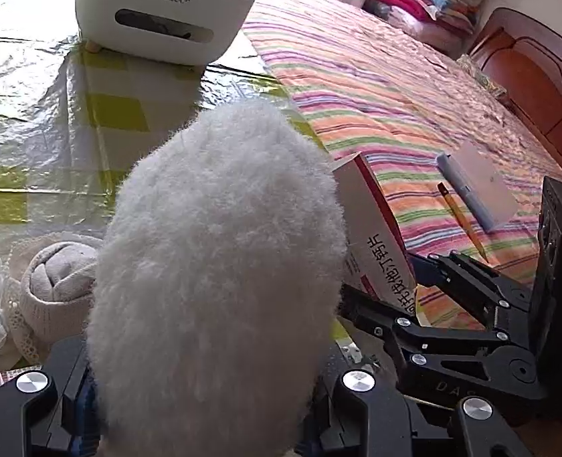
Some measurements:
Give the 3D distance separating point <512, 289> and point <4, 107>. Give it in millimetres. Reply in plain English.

Close to 417 millimeters.

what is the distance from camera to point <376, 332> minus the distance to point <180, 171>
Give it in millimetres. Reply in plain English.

124 millimeters farther.

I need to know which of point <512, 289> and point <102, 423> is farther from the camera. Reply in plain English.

Probably point <512, 289>.

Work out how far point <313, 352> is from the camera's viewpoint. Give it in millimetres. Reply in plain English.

81 millimeters from the camera.

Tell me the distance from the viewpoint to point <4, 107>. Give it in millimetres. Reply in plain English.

It's 280 millimeters away.

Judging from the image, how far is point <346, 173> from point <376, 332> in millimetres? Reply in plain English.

88 millimeters or so.

